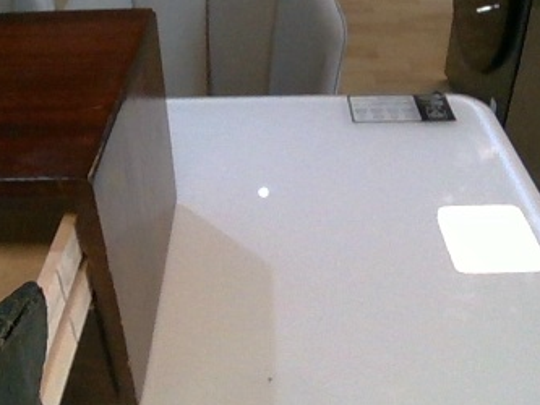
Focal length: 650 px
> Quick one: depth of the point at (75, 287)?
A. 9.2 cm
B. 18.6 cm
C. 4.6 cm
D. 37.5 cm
D
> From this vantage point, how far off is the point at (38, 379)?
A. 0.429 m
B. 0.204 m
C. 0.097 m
C
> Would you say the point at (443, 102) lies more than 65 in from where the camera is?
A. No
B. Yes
A
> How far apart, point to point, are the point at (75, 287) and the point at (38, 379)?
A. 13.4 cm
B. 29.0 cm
B
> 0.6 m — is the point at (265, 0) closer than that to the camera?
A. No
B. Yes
A
